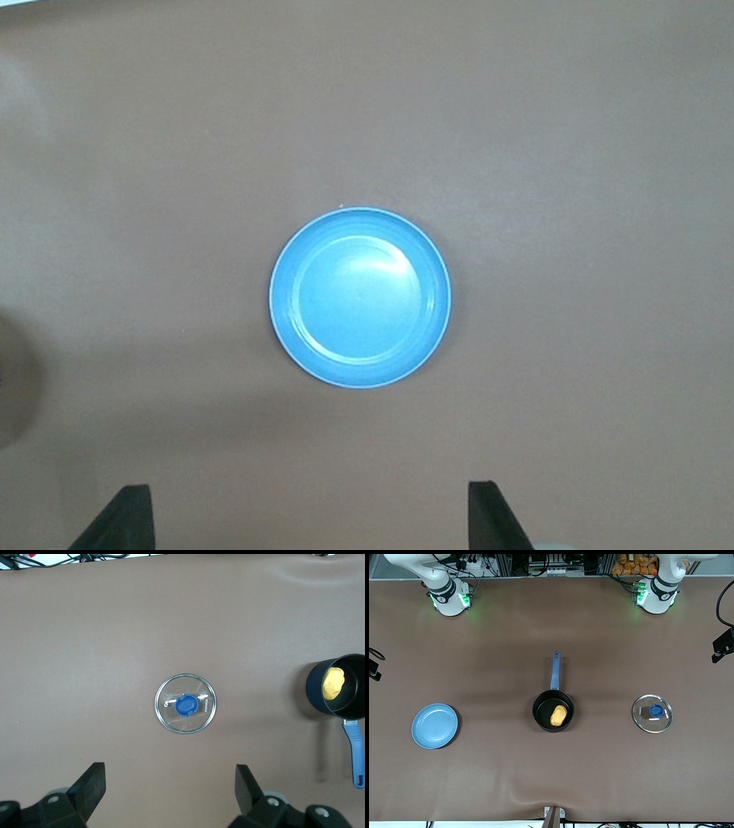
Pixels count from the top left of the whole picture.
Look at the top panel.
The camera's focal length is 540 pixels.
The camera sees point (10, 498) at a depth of sixty centimetres.
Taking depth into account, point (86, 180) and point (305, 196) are twenty-five centimetres apart.
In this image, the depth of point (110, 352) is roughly sixty centimetres.
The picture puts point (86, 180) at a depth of sixty centimetres.
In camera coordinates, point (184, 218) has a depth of sixty centimetres.
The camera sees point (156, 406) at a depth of sixty centimetres.
